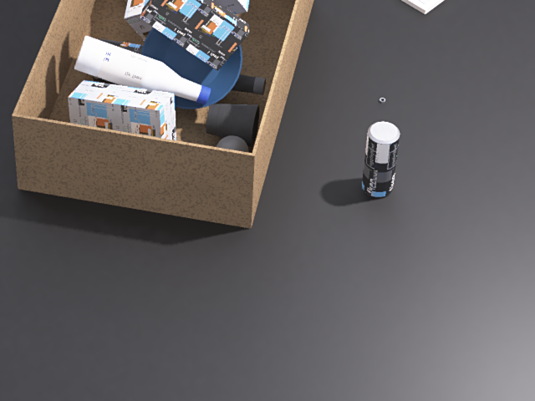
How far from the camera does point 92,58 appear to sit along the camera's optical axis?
307.8 centimetres

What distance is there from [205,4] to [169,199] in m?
0.338

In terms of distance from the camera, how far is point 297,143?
3.176 m

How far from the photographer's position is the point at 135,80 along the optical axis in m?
3.094

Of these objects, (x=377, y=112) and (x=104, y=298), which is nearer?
(x=104, y=298)

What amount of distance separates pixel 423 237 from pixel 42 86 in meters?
0.693

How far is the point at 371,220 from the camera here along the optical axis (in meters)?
3.056

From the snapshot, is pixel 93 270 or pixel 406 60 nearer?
pixel 93 270

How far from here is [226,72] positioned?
3.163m

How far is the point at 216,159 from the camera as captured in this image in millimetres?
2932

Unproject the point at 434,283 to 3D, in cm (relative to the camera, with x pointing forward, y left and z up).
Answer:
(296.4, -27.0, -13.5)

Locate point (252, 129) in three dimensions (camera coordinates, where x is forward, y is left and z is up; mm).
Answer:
(3177, 25, 123)

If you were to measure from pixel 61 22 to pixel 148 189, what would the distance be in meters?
0.363

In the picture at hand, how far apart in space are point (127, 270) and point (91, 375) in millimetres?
222

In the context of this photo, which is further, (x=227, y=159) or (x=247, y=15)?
(x=247, y=15)

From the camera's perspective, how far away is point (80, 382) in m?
2.796

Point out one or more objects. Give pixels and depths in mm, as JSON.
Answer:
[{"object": "cup", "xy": [233, 121], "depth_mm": 3115}, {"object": "can", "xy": [380, 159], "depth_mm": 3023}]

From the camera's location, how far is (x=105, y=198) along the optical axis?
304.8 cm
